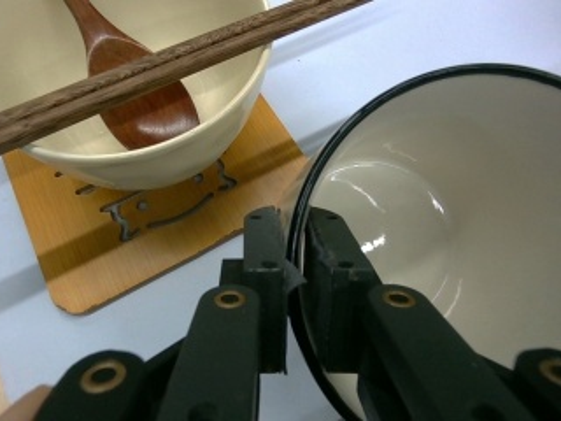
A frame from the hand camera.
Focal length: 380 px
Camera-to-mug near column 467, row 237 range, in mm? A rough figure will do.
173

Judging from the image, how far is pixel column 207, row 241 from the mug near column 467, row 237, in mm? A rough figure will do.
118

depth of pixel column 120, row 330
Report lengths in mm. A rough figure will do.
167

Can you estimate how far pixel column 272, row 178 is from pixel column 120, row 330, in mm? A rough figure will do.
103

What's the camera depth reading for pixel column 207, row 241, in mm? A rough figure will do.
181

